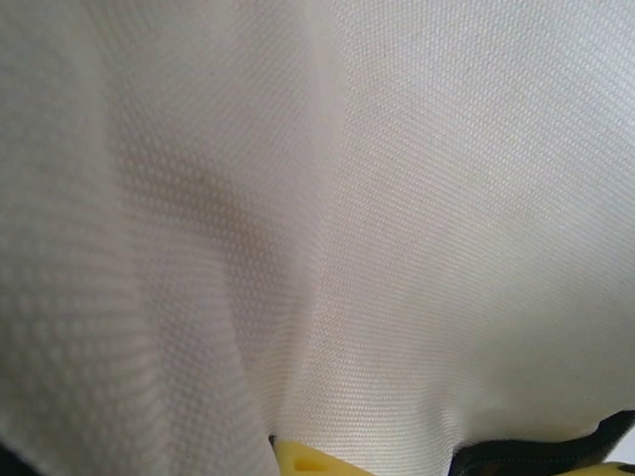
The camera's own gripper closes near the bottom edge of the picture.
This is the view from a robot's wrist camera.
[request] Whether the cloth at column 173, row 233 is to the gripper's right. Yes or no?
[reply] No
